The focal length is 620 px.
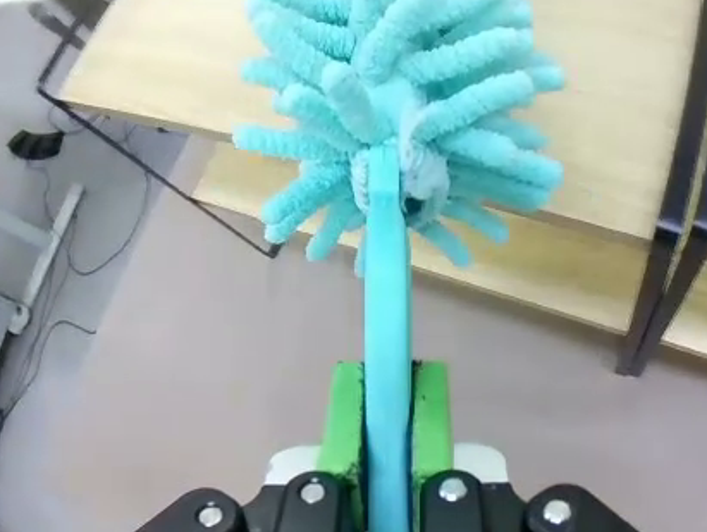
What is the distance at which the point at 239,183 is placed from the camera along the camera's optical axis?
0.54 m

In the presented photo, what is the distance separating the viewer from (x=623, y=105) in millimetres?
250

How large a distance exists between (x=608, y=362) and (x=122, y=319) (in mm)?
570

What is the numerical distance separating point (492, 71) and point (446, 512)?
106 mm

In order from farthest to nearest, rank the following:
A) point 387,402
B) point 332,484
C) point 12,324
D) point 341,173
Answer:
point 12,324 → point 341,173 → point 387,402 → point 332,484

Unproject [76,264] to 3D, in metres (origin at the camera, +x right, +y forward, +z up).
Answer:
(-0.979, 2.044, 0.004)

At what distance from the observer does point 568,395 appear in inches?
21.27

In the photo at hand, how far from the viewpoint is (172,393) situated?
68.9 centimetres

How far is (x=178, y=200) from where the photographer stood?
77.6cm

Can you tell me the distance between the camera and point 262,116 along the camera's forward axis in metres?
0.32

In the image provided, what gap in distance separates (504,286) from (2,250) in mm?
2343

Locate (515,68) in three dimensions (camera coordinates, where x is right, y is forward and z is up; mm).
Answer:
(41, 149, 51)

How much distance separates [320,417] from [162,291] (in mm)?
265

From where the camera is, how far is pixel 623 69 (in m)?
0.26

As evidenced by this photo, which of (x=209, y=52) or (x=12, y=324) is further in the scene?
(x=12, y=324)

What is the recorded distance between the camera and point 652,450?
1.626 feet

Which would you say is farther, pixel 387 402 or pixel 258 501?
pixel 387 402
